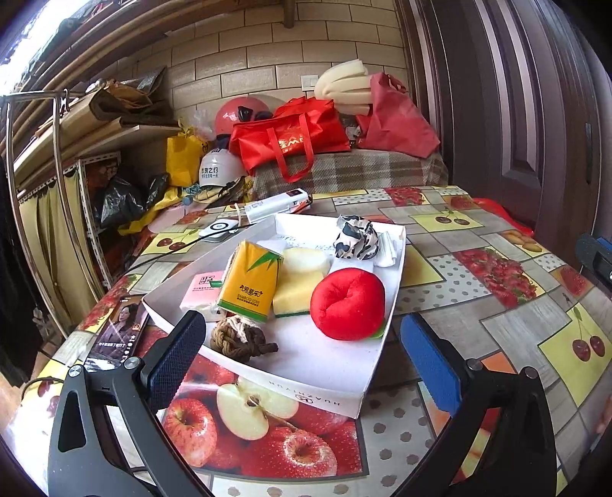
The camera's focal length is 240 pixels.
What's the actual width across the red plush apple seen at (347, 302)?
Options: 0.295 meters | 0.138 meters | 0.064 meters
0.064 meters
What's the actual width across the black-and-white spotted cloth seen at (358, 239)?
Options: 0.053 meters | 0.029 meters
0.053 meters
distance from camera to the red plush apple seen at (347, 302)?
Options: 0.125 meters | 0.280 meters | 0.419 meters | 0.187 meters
0.187 meters
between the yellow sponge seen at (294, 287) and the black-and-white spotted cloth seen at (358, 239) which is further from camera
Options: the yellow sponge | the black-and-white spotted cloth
the black-and-white spotted cloth
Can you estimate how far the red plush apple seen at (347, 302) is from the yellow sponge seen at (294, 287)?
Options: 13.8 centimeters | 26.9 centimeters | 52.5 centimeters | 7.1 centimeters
7.1 centimeters
